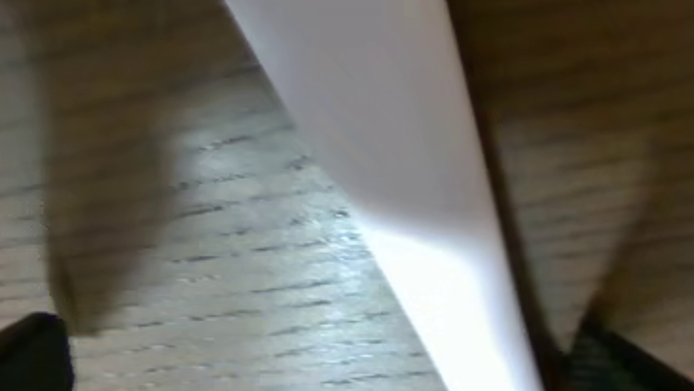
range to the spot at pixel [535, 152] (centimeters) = 7.9
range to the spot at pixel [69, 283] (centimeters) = 9.4
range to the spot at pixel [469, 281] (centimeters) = 8.5
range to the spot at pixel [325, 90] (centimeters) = 7.0
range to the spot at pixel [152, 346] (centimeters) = 10.2
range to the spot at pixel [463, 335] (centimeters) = 9.2
